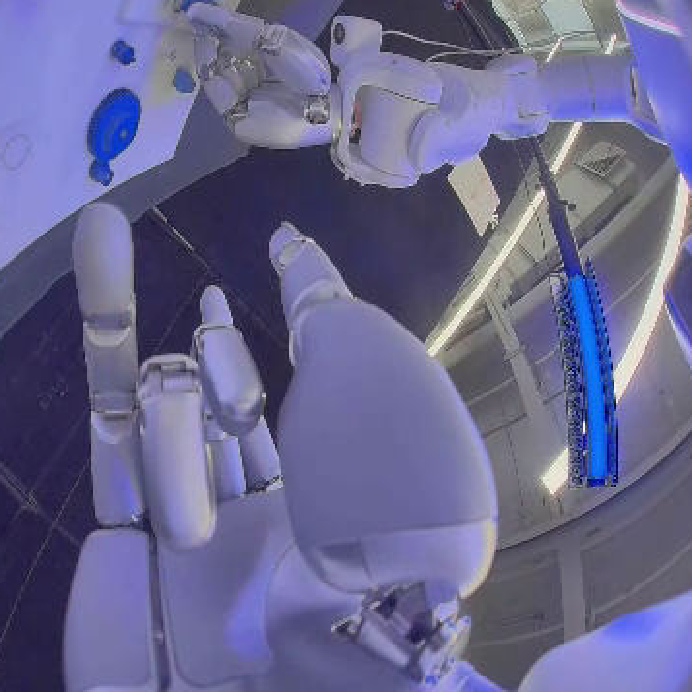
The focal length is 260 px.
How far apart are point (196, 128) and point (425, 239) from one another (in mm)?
1005

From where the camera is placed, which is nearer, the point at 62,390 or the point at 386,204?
the point at 62,390

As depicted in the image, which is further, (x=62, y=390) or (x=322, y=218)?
(x=322, y=218)

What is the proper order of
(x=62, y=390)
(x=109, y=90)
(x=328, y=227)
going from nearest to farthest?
(x=109, y=90)
(x=62, y=390)
(x=328, y=227)

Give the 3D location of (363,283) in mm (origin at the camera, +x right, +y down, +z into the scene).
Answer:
(78, -213, 1121)

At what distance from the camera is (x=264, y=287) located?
3.163 ft

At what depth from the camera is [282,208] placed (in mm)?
921

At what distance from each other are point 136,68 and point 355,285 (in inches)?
39.70

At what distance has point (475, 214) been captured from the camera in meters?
1.15

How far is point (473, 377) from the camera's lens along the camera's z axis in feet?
9.96

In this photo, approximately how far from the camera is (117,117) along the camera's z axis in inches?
5.09

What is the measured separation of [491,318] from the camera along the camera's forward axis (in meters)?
3.08

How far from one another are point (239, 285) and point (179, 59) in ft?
2.68

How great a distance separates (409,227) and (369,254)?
0.682ft

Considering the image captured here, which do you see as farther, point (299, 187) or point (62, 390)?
point (299, 187)

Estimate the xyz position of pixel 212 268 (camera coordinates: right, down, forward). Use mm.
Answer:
(-514, -245, 907)

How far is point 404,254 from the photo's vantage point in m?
1.12

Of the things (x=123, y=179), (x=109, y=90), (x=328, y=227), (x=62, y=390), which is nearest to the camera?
(x=109, y=90)

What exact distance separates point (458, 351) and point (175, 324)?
3238 mm

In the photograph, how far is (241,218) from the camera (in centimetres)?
88.9

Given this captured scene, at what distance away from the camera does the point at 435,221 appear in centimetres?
110.3

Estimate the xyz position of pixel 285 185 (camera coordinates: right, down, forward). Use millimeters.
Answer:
(-211, -486, 890)

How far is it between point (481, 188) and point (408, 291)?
1.861ft
